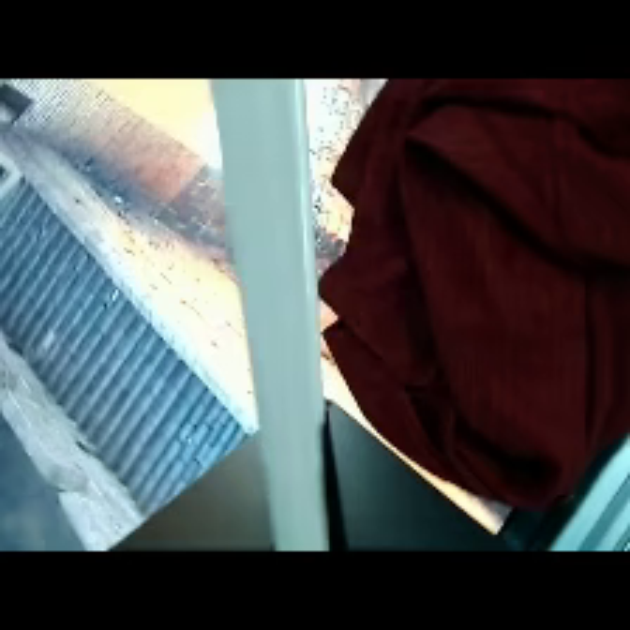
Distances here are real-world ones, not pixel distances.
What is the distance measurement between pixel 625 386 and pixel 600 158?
0.127 m

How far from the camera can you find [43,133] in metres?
0.450

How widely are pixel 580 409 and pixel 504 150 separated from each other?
15.2 centimetres

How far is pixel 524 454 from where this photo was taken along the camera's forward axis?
383mm

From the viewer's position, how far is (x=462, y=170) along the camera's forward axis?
0.384 metres

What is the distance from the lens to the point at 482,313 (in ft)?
1.248

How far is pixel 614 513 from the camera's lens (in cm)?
40.9

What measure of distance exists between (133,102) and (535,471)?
0.340 metres

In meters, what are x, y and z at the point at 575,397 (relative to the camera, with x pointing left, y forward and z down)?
(-0.155, 0.373, 0.040)

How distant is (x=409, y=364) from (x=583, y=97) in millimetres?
182

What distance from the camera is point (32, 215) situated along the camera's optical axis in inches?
17.71

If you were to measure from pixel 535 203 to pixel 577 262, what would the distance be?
0.041 meters

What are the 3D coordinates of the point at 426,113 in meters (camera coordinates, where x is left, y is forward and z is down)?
(-0.081, 0.413, -0.130)

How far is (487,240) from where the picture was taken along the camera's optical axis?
0.385 metres

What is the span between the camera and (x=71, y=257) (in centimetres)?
44.6

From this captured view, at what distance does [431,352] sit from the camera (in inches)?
16.10

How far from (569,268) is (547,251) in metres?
0.016

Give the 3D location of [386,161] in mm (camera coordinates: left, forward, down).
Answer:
(-58, 420, -102)
